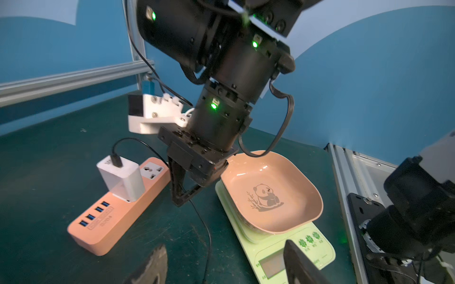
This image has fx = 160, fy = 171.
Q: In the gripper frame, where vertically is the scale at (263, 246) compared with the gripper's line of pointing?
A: down: 11.8 cm
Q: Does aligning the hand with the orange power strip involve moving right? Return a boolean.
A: false
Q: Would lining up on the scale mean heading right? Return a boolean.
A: true
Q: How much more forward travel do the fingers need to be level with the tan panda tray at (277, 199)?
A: 13.9 cm
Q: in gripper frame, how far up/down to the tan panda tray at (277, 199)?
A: down: 9.3 cm
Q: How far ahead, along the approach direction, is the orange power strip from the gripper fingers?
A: 7.4 cm
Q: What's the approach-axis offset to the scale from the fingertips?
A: 8.0 cm
